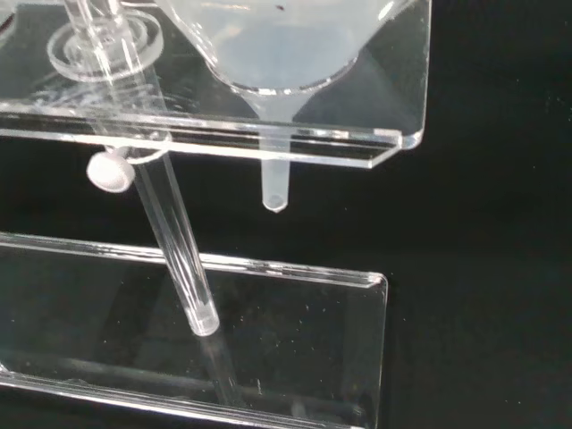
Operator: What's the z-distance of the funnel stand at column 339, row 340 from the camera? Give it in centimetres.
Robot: 30.0 centimetres
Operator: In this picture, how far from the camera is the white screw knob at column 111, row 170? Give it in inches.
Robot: 7.0 inches
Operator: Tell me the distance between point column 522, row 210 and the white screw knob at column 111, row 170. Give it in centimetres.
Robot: 27.7 centimetres
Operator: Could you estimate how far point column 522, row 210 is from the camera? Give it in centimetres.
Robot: 35.8 centimetres
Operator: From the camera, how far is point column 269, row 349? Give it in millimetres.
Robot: 299 millimetres
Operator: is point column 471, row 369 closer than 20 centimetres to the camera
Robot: No
